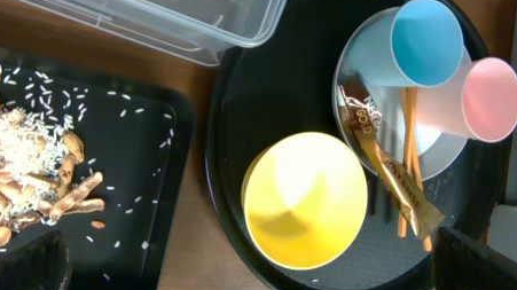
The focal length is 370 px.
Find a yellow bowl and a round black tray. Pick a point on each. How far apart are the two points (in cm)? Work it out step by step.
Yellow bowl: pixel (304, 186), depth ~ 37.2 cm
Round black tray: pixel (271, 101), depth ~ 36.5 cm
Offset across the image ~ 9.1 cm
Depth offset = 37.2 - 36.5 = 0.7 cm
Total distance = sqrt(offset across the image**2 + depth offset**2) = sqrt(9.1**2 + 0.7**2) = 9.1 cm
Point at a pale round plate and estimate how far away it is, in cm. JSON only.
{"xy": [439, 145], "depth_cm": 42.3}
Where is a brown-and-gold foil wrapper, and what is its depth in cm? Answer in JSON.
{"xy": [362, 116], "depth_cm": 37.2}
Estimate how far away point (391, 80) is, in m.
0.338
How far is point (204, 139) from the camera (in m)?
0.345
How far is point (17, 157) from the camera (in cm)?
28.7
